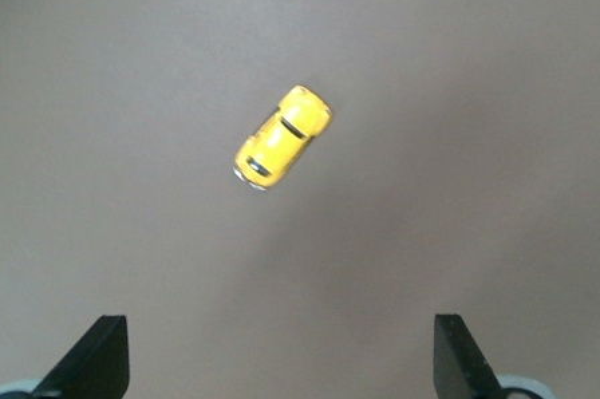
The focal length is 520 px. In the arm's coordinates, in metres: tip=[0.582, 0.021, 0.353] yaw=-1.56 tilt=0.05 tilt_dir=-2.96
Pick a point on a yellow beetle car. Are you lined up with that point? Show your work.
Yellow beetle car: at (300, 118)
Where the gripper would land: (301, 143)
Offset right in the image ~ 0.000 m
Offset up in the image ~ 0.024 m
Image right, in the arm's axes = (cos(yaw), sin(yaw)) = (cos(-1.56), sin(-1.56)) = (0.011, -1.000)
Image up, in the arm's axes = (-sin(yaw), cos(yaw)) = (1.000, 0.011)
Move = offset right * image right + offset up * image up = 0.000 * (0.011, -1.000) + 0.024 * (1.000, 0.011) = (0.024, 0.000) m
Target = tip + move = (0.582, 0.021) + (0.024, 0.000) = (0.606, 0.021) m
Distance to move = sqrt(0.024**2 + 0.000**2) = 0.024 m
Lined up (within 0.02 m)? 0.024 >= 0.02, so no
